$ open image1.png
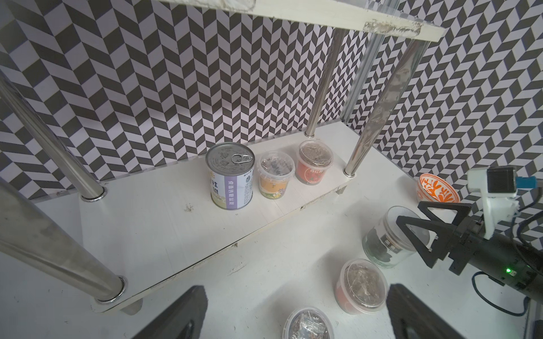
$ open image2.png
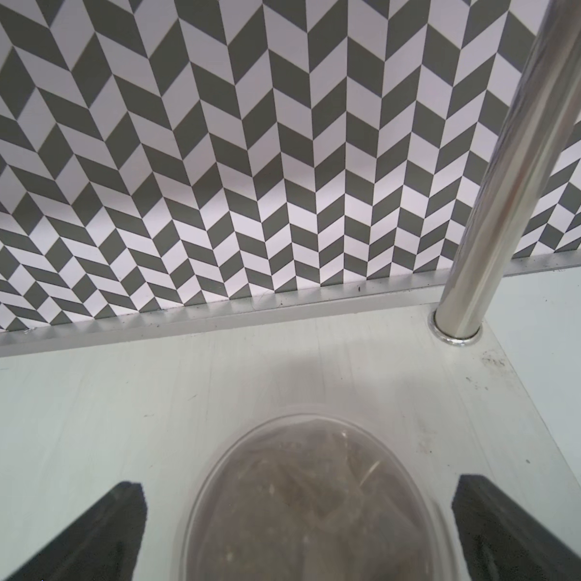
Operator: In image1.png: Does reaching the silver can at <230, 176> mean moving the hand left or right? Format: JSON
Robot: {"value": "left"}
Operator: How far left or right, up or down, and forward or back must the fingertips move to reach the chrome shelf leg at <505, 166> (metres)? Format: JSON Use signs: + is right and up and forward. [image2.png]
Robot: {"right_m": 0.085, "up_m": 0.076, "forward_m": 0.079}
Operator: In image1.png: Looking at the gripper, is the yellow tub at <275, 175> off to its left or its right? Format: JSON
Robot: {"value": "left"}
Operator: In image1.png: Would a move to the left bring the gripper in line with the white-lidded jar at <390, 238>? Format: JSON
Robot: {"value": false}
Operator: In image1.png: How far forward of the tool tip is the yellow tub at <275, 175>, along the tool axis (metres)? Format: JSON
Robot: {"value_m": 0.237}
